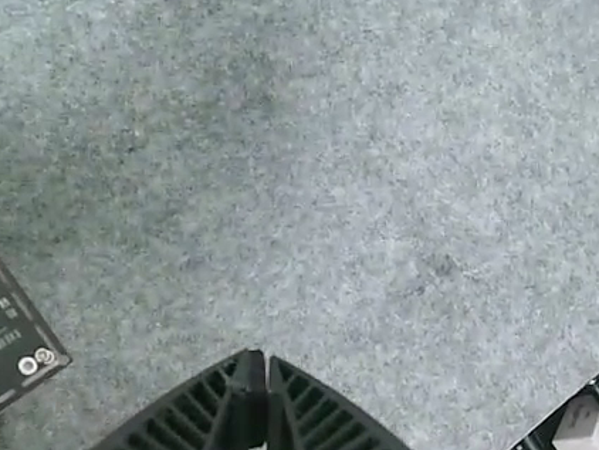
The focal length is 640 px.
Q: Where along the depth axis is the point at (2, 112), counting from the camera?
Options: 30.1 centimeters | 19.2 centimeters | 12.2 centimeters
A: 30.1 centimeters
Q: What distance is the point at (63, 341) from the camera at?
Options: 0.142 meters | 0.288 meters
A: 0.288 meters
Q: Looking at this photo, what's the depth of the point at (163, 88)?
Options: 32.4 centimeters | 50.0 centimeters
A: 32.4 centimeters
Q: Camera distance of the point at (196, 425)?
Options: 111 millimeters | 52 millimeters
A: 111 millimeters
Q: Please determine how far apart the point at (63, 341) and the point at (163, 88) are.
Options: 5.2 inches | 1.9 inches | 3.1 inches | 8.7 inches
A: 5.2 inches
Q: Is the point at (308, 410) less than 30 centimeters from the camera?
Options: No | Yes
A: Yes
